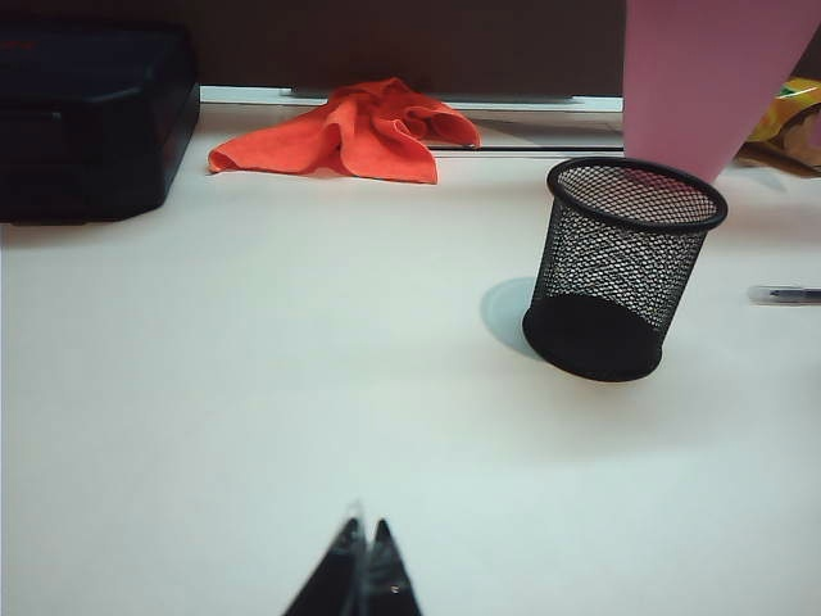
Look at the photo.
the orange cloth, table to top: 4 centimetres
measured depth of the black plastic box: 39 centimetres
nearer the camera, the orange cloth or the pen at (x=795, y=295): The pen
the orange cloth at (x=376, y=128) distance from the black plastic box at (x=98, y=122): 26 centimetres
